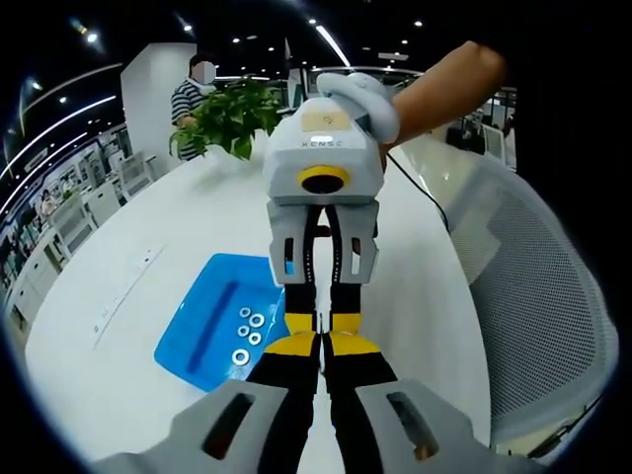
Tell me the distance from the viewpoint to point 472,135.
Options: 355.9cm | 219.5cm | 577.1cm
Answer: 355.9cm
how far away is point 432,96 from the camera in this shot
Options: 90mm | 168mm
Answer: 168mm
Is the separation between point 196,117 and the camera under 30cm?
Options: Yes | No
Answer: No
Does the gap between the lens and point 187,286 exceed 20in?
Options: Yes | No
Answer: No
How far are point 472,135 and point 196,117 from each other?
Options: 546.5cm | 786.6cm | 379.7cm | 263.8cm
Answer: 546.5cm
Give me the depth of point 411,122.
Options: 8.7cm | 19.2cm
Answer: 19.2cm
